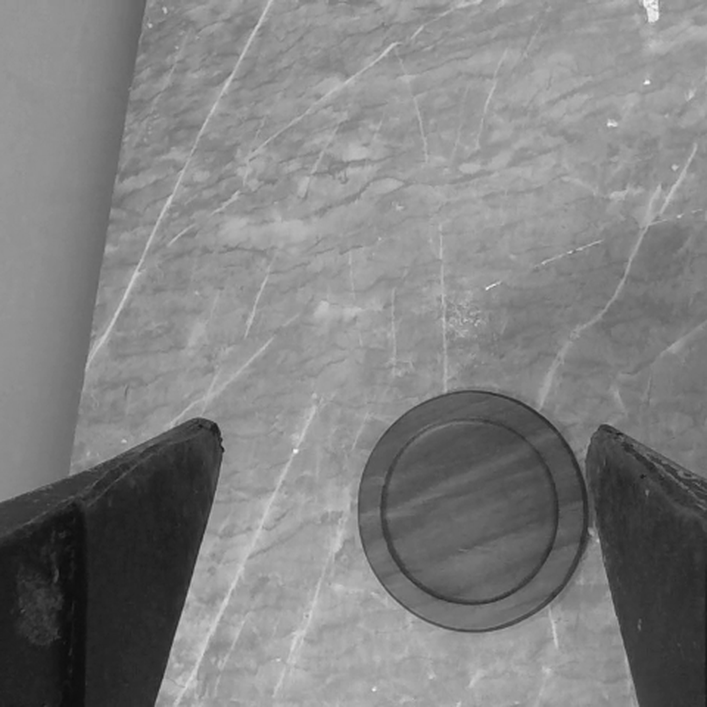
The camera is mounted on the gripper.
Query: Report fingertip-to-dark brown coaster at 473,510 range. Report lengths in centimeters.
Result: 10.5
